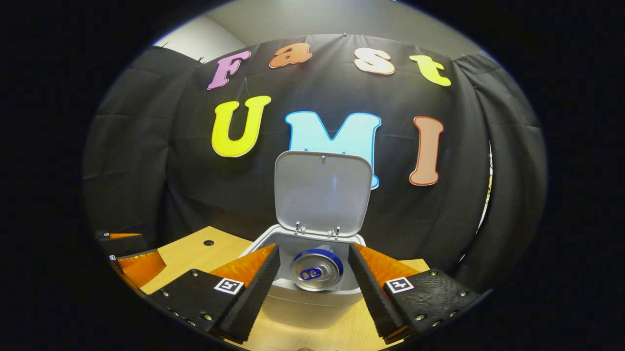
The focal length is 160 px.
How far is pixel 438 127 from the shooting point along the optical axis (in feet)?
1.37

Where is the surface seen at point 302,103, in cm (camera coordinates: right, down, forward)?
(-4.2, -31.6, 50.3)

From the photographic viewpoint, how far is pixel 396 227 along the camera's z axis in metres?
0.53

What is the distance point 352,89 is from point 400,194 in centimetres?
46.8

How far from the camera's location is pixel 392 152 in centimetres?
47.2

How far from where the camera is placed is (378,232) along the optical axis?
1.764ft

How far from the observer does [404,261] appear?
0.54 m

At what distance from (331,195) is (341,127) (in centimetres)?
30.7

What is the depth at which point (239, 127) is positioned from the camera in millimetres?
551

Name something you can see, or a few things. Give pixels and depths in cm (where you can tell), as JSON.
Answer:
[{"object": "pop can", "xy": [316, 268]}, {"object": "garbage bin", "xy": [312, 287], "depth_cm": 14.7}]

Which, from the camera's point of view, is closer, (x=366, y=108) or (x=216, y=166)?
(x=366, y=108)

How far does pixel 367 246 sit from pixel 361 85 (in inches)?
28.08

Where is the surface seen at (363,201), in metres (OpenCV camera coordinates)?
(0.092, 0.044, 0.278)

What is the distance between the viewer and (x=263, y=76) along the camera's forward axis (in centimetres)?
52.1

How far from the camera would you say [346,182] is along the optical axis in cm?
27.3

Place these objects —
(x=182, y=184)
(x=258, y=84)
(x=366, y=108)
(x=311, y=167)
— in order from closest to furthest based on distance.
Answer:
(x=311, y=167) < (x=366, y=108) < (x=258, y=84) < (x=182, y=184)

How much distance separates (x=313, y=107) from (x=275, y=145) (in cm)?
20.6

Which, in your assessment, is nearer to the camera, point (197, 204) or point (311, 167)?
point (311, 167)
